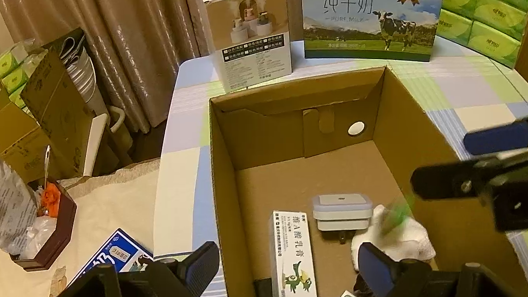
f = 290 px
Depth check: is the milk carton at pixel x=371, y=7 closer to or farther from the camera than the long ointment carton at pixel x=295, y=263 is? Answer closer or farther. farther
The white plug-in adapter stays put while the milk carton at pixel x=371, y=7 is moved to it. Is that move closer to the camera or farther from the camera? closer
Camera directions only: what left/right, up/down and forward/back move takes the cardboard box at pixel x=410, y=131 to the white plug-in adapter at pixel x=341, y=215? left by 0.083 m, down by 0.090 m, back by 0.014 m
